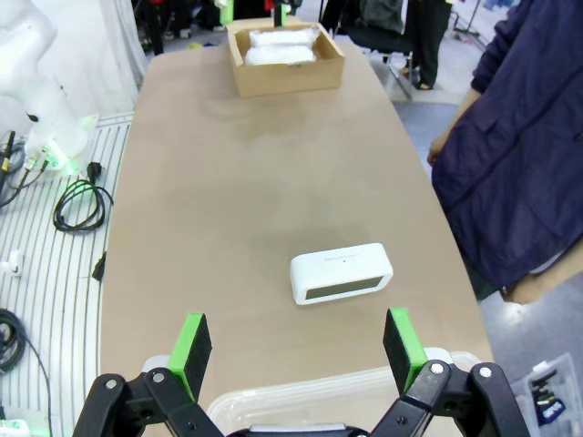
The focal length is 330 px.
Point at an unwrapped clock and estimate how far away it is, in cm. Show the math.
Pixel: (342, 273)
Edges: (290, 282), (391, 265)
Size in pixels = sqrt((391 - 290)^2 + (282 - 265)^2) = 102 px
True size: about 13.7 cm
Depth = focal length * true size / size in pixels = 330 * 13.7 / 102 = 44.3 cm
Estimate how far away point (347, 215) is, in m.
0.557
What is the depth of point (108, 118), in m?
0.872
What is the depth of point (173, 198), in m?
0.559
